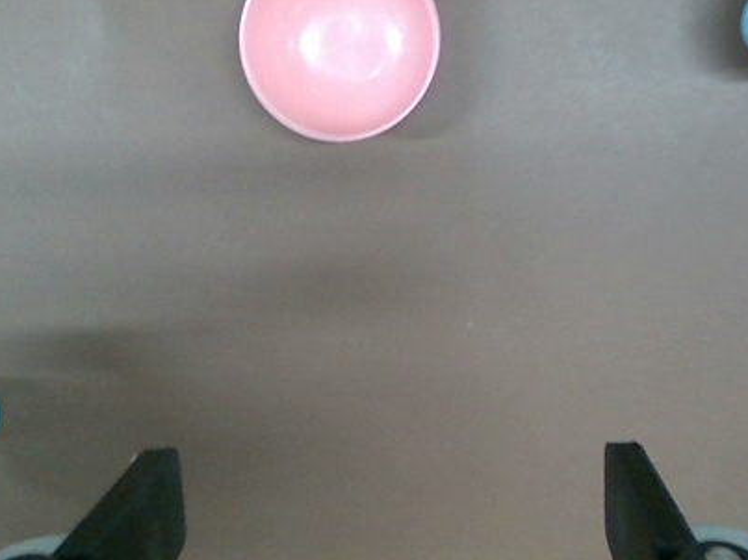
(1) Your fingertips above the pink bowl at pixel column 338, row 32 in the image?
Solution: no
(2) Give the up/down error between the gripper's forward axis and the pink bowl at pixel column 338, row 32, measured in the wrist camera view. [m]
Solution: up by 0.13 m
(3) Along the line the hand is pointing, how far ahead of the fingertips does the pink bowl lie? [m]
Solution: around 0.37 m
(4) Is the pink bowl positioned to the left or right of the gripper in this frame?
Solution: left
